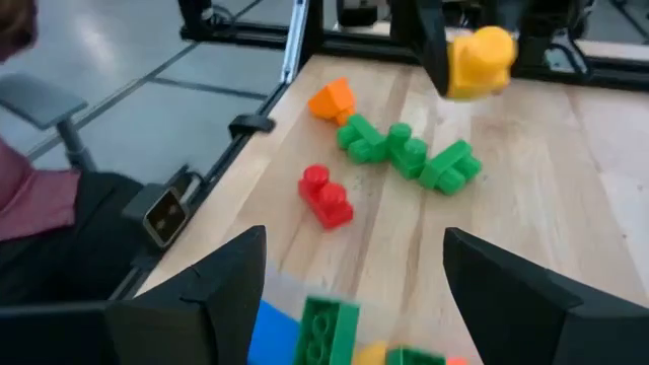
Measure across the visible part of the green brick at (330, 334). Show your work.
Real span ≈ 3.5 cm
Opposite edges: (300, 330), (354, 338)
Span in pixels = sqrt((354 - 300)^2 + (338 - 330)^2) = 55 px
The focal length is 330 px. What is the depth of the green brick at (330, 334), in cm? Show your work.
Distance = focal length * real span / span in pixels = 330 * 3.5 / 55 = 21.0 cm
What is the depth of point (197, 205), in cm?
35.1
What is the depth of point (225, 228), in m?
0.331
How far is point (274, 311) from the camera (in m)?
0.233
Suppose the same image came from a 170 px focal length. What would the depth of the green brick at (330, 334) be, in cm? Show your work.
Distance = focal length * real span / span in pixels = 170 * 3.5 / 55 = 10.8 cm
